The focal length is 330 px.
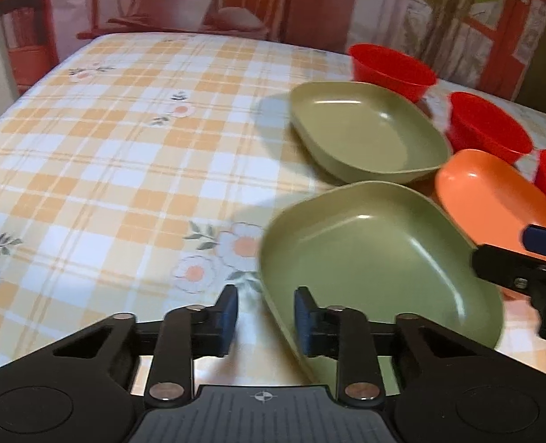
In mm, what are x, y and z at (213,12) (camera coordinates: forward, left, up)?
(503, 104, 372)

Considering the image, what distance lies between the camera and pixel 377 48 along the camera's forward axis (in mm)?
371

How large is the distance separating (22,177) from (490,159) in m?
0.427

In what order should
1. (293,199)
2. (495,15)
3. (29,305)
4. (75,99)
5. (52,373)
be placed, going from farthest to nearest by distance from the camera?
(495,15)
(75,99)
(293,199)
(29,305)
(52,373)

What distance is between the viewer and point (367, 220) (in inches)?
8.58

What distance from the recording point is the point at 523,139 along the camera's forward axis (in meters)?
0.279

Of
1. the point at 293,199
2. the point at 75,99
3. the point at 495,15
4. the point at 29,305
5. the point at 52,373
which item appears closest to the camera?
the point at 52,373

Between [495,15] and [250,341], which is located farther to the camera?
[495,15]

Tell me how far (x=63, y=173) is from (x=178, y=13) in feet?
1.429

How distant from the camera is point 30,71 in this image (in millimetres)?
598

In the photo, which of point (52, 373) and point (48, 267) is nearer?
point (52, 373)

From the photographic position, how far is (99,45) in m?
0.411

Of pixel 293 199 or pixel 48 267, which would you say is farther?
pixel 293 199

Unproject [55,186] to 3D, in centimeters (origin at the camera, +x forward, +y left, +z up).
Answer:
(22.2, 17.1, 2.6)

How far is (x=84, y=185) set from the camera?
22.5cm

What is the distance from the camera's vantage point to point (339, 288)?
0.610 ft

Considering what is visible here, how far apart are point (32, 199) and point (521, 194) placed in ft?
1.404

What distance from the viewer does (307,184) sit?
0.252 metres

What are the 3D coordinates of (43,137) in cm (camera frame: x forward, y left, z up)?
(25.9, 22.2, 8.1)

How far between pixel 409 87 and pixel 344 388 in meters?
0.325

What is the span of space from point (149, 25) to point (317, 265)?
0.581m

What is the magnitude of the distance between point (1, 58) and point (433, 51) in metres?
1.075

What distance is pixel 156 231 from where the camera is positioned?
208 mm
